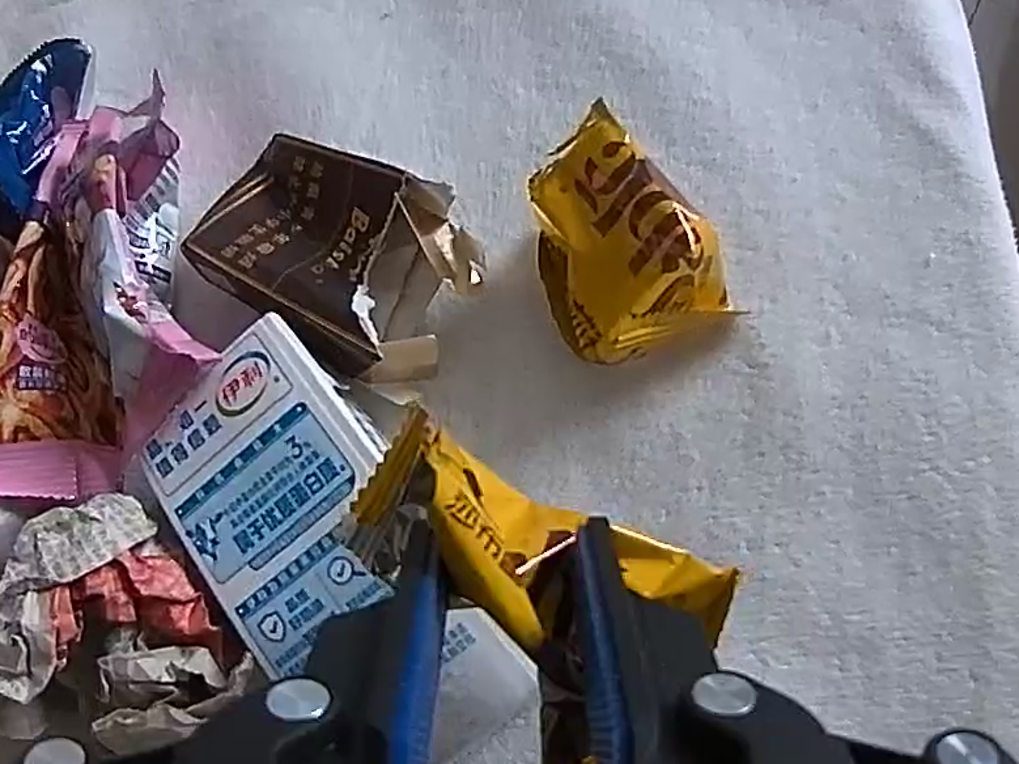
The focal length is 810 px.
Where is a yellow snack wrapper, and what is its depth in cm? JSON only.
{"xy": [628, 262], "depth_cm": 19.1}
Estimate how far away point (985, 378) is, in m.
0.194
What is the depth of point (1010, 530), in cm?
17.8
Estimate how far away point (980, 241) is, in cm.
20.8
